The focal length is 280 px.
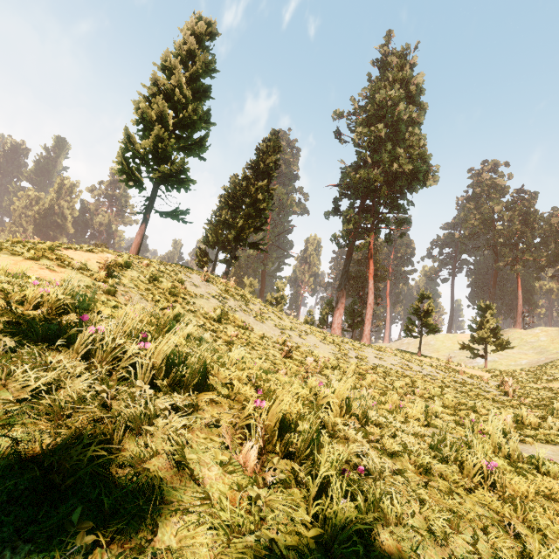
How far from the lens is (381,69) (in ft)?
129

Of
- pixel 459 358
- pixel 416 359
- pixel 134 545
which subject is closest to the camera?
pixel 134 545

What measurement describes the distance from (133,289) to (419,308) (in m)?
24.8

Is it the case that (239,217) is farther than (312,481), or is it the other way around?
(239,217)

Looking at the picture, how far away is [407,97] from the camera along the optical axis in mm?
36031

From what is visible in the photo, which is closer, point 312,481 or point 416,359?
point 312,481

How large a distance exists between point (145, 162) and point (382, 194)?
2573cm

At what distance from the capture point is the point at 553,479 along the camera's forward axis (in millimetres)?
3564

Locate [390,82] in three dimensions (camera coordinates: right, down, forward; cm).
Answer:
(1498, -2649, 3759)

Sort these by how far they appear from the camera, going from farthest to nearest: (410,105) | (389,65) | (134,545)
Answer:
(389,65), (410,105), (134,545)

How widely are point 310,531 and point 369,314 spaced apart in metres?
32.0

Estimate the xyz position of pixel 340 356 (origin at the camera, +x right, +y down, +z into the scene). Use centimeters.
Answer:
(323, 412, 1488)

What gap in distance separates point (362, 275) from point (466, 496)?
158ft

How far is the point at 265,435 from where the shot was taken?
2.02 m

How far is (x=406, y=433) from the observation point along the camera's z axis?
369 centimetres

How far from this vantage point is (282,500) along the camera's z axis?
5.02 feet

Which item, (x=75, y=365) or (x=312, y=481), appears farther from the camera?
(x=75, y=365)

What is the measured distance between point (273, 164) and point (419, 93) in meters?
28.8

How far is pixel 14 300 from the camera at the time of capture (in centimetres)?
271

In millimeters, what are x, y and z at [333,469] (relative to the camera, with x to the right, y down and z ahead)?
(329, 1162, 1710)

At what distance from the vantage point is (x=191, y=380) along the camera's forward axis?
220 cm

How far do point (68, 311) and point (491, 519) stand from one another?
4261 mm

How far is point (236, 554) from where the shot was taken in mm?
1155
